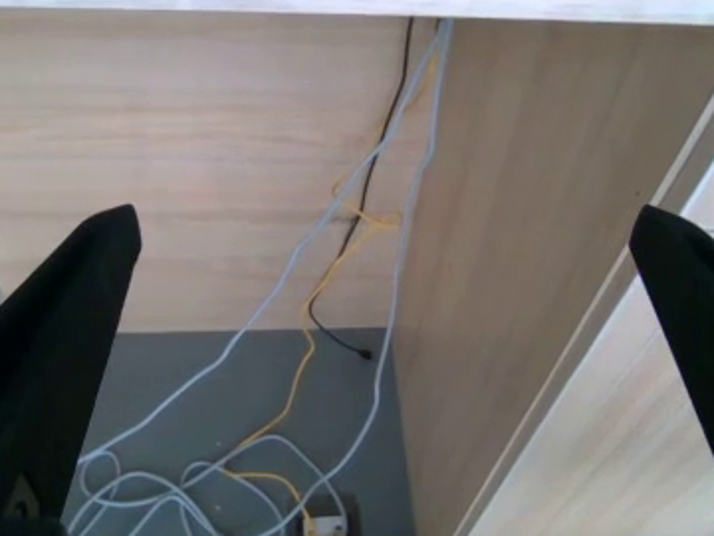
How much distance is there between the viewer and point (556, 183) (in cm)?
51.5

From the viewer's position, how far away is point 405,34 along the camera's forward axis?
778mm

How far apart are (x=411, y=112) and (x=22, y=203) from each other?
1.897ft

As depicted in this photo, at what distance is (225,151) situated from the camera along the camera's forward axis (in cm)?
90.1

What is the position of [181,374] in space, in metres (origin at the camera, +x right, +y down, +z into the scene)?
(-0.311, 0.188, 1.145)

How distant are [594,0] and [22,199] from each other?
2.905 ft

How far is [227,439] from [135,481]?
0.507 feet

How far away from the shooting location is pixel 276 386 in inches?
45.13

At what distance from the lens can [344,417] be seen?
1.125m

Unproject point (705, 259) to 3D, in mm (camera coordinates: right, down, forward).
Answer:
(62, -2, 119)

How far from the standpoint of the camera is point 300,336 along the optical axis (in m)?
1.202

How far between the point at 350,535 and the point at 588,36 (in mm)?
825

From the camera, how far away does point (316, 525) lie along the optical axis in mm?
1020

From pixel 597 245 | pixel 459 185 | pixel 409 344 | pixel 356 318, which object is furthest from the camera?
pixel 356 318

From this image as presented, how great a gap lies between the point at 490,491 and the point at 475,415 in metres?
0.083

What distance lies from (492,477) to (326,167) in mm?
476

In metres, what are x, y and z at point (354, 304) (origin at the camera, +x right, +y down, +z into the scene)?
(-0.010, 0.068, 1.175)

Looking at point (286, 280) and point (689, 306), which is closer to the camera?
point (689, 306)

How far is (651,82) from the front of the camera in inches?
15.28

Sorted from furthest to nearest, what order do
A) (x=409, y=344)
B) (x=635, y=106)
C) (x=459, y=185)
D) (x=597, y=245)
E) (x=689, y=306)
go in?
1. (x=409, y=344)
2. (x=459, y=185)
3. (x=597, y=245)
4. (x=635, y=106)
5. (x=689, y=306)

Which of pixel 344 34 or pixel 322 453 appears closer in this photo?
pixel 344 34

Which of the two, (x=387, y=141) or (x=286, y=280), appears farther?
(x=286, y=280)

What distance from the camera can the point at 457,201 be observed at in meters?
0.785
